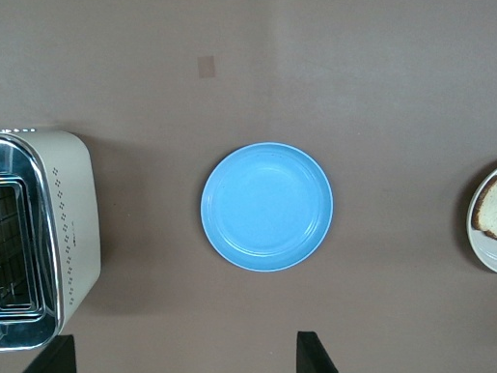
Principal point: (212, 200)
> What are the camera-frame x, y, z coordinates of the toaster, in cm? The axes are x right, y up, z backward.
(-19.5, 2.0, -38.5)
